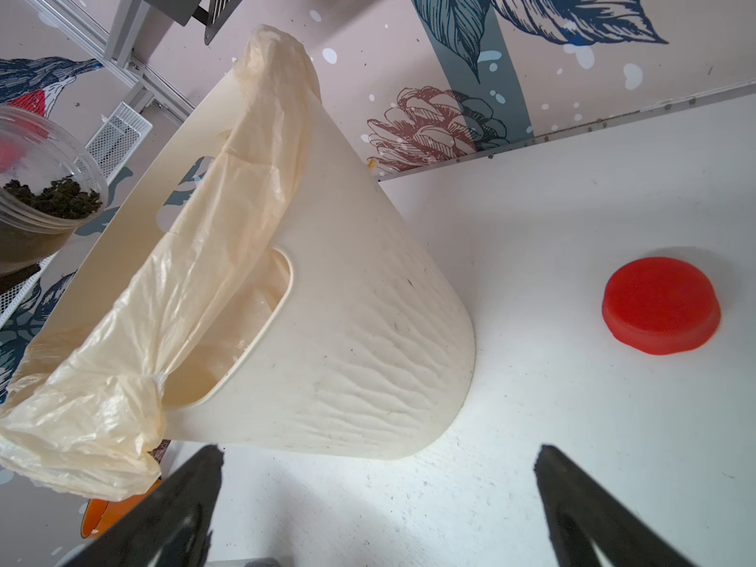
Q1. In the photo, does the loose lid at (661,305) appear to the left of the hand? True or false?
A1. False

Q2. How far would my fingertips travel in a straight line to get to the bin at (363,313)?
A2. Roughly 0.107 meters

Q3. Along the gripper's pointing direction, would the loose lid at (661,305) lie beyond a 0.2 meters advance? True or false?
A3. False

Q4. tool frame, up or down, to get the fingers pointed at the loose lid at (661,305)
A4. Down

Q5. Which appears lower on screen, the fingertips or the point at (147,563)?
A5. The point at (147,563)

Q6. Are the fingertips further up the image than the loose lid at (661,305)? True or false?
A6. False

